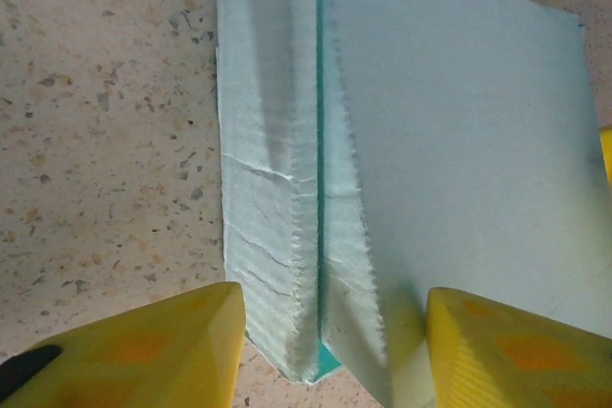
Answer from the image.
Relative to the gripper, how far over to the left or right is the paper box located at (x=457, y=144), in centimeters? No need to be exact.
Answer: Roughly 3 centimeters right.
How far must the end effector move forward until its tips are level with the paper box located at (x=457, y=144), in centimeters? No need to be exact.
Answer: 3 centimeters.
